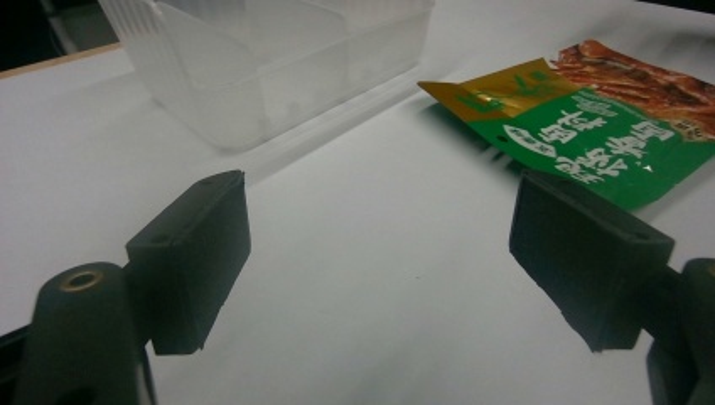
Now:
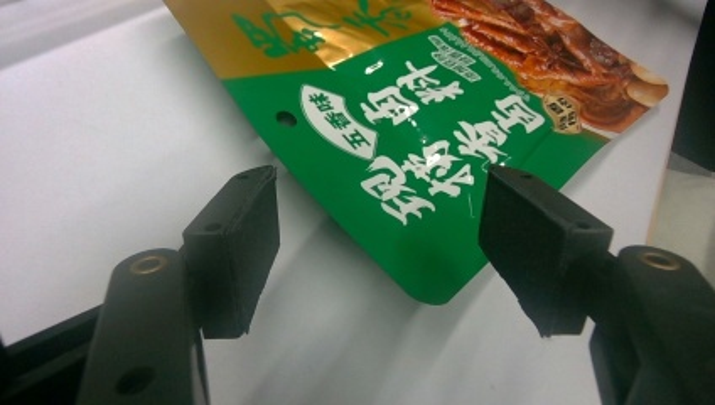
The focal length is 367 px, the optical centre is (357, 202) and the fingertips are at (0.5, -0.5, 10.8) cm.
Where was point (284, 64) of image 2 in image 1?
[489, 115]
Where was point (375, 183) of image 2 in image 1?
[563, 167]
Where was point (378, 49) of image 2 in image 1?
[540, 106]
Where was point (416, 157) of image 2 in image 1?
[582, 158]
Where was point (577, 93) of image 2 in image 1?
[699, 117]
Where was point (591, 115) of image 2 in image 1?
[713, 130]
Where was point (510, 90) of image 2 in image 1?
[641, 119]
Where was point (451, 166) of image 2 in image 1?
[608, 160]
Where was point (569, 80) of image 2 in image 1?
[689, 110]
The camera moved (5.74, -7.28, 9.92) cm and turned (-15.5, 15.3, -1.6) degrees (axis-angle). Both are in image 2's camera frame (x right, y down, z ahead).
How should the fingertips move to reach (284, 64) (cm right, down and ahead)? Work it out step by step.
Same point in image 1: (489, 115)
Lens distortion: small
With the camera's turn undone = (489, 115) rotated by (15.5, -15.3, 1.6) degrees = (397, 12)
Disparity in x = 397 - 284 = 113 px
Pixels from centre = 397 - 357 = 40 px
Depth = (focal length * move right - pixels from centre * move ahead) / disparity = (367 * 5.74 - 40 * 9.92) / 113 = (2106.58 - 396.8) / 113 = 1709.78 / 113 = 15.1 cm
Right of the camera = (x - centre x) * depth / focal length = (284 - 357) * 15.1 / 367 = -3.0 cm
Down from the camera = (y - centre y) * depth / focal length = (64 - 202) * 15.1 / 367 = -5.7 cm
Offset = (right, down, depth) - fingertips = (-3.0, -5.7, 15.1) - (0.5, -0.5, 10.8) = (-3.5, -5.2, 4.3) cm
Would the fingertips close on that exact spot? no
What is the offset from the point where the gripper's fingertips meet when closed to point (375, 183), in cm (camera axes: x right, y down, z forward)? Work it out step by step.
Same point in image 1: (563, 167)
Lens distortion: small
With the camera's turn undone = (563, 167) rotated by (15.5, -15.3, 1.6) degrees = (458, 75)
Disparity in y = 75 - 183 = -108 px
Pixels from centre = 75 - 202 = -127 px
Depth = (focal length * move down - pixels from centre * move ahead) / disparity = (367 * (-7.28) - (-127) * 9.92) / (-108) = (-2671.76 - (-1259.84)) / (-108) = -1411.92 / (-108) = 13.1 cm
Right of the camera = (x - centre x) * depth / focal length = (375 - 357) * 13.1 / 367 = 0.6 cm
Down from the camera = (y - centre y) * depth / focal length = (183 - 202) * 13.1 / 367 = -0.7 cm
Offset = (right, down, depth) - fingertips = (0.6, -0.7, 13.1) - (0.5, -0.5, 10.8) = (0.1, -0.2, 2.3) cm
Would the fingertips close on that exact spot? no
